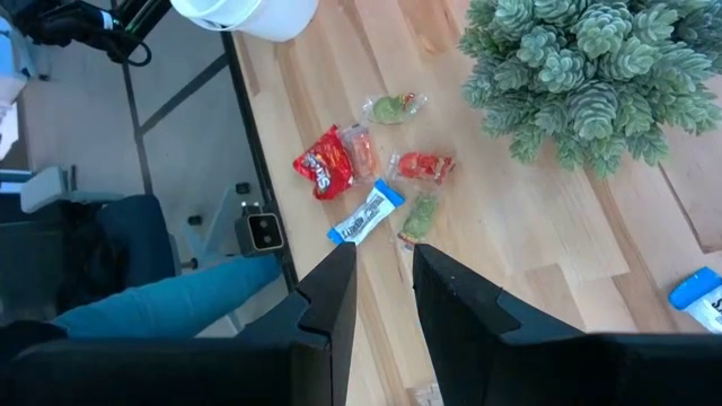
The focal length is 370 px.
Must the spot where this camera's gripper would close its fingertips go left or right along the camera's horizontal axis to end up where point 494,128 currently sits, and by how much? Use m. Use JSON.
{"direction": "right", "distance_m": 0.076}

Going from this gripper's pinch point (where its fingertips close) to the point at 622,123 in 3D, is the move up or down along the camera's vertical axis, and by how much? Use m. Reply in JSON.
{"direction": "up", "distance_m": 0.059}

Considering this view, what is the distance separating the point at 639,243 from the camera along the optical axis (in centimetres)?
27.0

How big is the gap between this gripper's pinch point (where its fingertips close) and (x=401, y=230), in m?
0.264

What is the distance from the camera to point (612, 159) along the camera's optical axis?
8.37 inches

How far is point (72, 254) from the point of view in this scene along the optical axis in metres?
1.305

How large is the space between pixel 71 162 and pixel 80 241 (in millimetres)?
2028

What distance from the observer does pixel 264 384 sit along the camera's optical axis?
0.035 metres

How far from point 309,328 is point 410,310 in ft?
1.068

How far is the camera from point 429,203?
0.355m

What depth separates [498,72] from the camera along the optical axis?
0.210 meters

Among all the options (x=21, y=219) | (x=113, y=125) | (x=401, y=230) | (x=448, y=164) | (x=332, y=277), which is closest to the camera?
(x=332, y=277)

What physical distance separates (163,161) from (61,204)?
840mm

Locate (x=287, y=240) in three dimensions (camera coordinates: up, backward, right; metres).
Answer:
(-0.048, -0.454, -0.088)

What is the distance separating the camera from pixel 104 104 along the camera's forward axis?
255.6 centimetres

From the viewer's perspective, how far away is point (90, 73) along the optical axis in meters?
2.684

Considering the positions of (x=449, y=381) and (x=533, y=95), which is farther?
(x=533, y=95)

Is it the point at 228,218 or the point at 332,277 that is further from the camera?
the point at 228,218

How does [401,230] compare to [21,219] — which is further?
[21,219]

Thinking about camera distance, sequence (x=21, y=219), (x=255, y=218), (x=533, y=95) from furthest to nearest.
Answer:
(x=21, y=219) → (x=255, y=218) → (x=533, y=95)

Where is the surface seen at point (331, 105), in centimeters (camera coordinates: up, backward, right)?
(11.0, -42.3, -3.2)

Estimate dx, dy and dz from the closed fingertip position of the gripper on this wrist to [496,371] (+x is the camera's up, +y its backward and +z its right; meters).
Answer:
(-0.010, 0.049, 0.012)

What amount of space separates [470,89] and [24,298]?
1.622m

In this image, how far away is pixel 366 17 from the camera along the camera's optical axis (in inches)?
15.74

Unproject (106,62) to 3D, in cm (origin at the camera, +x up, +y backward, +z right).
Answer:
(97.0, -254.8, -176.3)

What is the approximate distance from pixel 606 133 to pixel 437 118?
19.0 centimetres

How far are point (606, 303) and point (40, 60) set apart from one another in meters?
4.458
